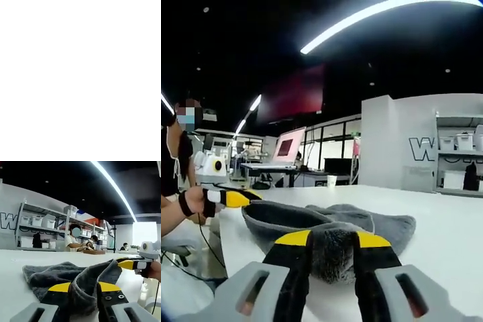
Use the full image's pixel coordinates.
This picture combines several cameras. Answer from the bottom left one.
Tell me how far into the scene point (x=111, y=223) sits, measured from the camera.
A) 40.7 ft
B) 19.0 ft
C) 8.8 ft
B
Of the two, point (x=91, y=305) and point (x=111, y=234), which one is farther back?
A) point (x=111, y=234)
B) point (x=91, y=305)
A
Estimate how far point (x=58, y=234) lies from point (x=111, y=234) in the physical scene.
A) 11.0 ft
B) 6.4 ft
B
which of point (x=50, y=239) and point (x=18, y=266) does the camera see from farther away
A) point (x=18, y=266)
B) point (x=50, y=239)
B
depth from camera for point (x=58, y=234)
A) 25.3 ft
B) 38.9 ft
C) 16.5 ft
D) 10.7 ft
D
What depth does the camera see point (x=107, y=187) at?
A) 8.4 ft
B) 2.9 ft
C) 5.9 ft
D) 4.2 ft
A
